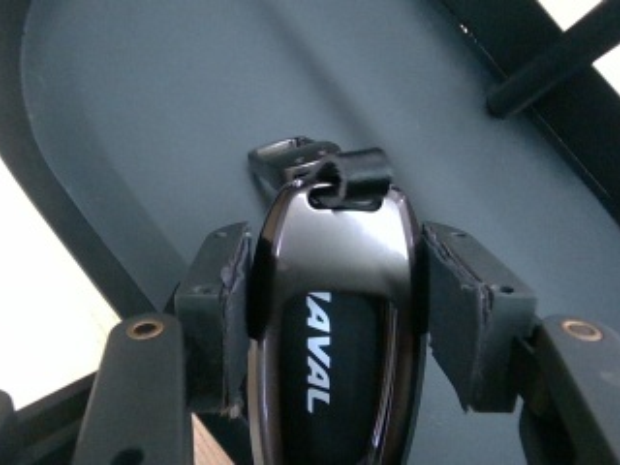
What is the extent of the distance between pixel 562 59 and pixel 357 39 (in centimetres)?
6.8

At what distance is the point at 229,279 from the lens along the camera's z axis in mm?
76

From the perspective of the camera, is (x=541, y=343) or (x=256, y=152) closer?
(x=541, y=343)

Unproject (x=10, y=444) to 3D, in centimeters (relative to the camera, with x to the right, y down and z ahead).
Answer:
(-3.9, 2.8, 5.3)

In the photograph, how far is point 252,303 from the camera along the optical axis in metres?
0.088

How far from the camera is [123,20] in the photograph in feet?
0.490

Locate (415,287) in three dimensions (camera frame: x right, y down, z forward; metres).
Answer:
(0.021, 0.011, 0.085)

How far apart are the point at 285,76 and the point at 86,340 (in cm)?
11.3

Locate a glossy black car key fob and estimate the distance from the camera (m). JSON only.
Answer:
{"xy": [336, 310], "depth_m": 0.083}

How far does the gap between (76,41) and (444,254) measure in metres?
0.146

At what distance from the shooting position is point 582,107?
141 mm

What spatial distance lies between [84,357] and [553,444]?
13.2 centimetres

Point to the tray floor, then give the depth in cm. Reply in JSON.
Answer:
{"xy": [181, 117], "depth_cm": 14.7}

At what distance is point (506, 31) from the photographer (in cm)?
14.6

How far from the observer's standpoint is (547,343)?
6.4cm

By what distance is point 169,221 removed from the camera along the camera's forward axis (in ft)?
0.469

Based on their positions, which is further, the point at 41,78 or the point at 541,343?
the point at 41,78

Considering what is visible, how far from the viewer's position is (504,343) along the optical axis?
7.1 centimetres
